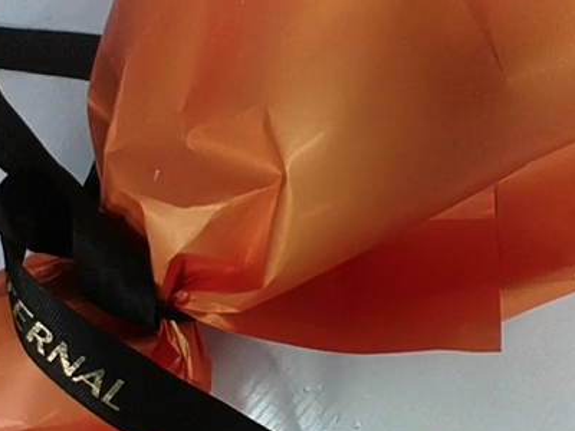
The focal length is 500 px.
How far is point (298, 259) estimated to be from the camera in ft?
0.398

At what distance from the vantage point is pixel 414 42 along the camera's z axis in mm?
101

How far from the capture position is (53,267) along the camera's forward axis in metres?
0.143

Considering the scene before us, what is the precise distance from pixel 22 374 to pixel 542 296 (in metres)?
0.167

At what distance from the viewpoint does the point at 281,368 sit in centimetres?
20.8

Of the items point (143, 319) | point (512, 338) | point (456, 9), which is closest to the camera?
point (456, 9)

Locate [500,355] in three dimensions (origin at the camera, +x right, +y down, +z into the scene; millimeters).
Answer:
(94, 62, 199)

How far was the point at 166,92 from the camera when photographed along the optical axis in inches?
5.29

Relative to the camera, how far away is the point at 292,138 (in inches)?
4.38

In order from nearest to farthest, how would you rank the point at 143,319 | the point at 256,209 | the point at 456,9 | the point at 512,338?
the point at 456,9, the point at 256,209, the point at 143,319, the point at 512,338

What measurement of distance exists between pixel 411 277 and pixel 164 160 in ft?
0.269

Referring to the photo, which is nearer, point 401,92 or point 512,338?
point 401,92

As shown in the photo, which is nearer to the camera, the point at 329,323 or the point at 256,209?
the point at 256,209

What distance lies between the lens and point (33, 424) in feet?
0.454

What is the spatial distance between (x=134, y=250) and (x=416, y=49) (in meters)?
0.094

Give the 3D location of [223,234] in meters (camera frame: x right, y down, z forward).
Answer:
(-0.016, 0.005, 0.126)

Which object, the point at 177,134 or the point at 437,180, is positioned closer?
the point at 437,180

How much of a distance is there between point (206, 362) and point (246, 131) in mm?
90

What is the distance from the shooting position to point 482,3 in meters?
0.098

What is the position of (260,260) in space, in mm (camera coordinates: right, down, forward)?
(-7, 12, 127)

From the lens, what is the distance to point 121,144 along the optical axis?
5.22 inches

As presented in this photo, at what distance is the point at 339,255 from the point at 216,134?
0.144ft

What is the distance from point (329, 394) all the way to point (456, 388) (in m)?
0.056
